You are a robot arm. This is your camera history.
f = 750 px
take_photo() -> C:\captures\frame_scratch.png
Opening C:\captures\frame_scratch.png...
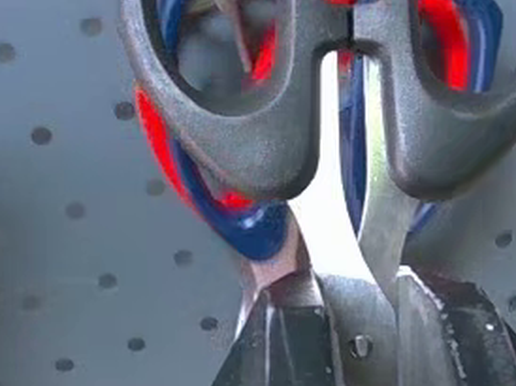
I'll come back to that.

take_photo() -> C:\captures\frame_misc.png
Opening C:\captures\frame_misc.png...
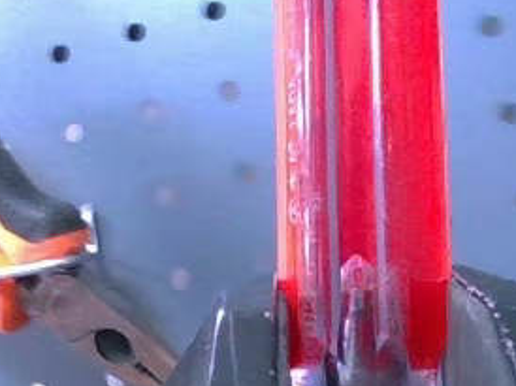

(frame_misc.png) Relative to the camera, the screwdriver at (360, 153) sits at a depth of 9.8 centimetres.
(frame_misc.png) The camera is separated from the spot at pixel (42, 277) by 18.4 centimetres.
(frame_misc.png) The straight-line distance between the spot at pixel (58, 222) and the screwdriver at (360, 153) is 10.6 centimetres.
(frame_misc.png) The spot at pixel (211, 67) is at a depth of 21.1 centimetres.
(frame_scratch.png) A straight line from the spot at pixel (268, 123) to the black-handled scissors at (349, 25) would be 1.7 centimetres long.
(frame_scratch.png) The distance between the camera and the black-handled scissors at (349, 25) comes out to 9.6 centimetres.
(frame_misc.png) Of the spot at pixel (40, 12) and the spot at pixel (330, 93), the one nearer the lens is the spot at pixel (330, 93).
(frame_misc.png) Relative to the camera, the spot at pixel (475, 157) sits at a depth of 19.2 centimetres.
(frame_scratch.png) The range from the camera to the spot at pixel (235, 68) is 20.5 centimetres.
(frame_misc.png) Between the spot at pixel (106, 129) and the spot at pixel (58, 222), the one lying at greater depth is the spot at pixel (106, 129).
